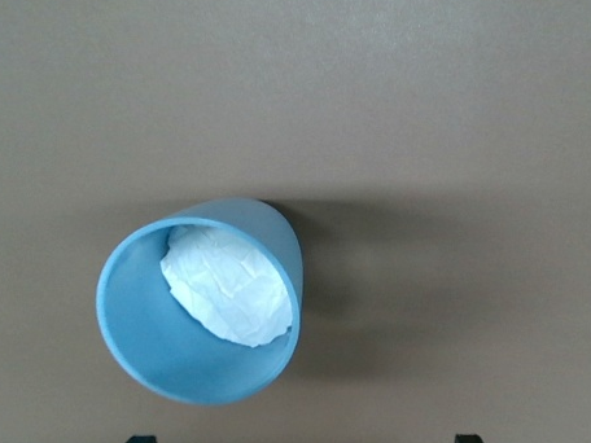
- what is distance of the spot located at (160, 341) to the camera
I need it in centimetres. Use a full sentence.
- The distance between the lens and the spot located at (160, 341) is 23.0 cm.
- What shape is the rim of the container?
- The rim of the container is round.
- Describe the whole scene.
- A blue cup with a crumpled white piece of paper or tissue inside it sits on a plain grey-brown surface. The cup casts a soft shadow to the right. Small dark tips show at the bottom edge of the picture, probably parts of the gripper.
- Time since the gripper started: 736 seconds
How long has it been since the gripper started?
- It has been 736 seconds since the gripper started.
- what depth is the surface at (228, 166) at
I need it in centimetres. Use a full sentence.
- The distance from the camera to the surface at (228, 166) is 28.5 cm.
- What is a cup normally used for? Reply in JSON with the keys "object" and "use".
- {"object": "cup", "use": "holding drinks"}
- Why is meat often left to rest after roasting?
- Resting lets the juices settle back through the meat, so less is lost when it is cut.
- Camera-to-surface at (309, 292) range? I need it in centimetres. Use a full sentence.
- The camera sees the surface at (309, 292) at a depth of 29.7 cm.
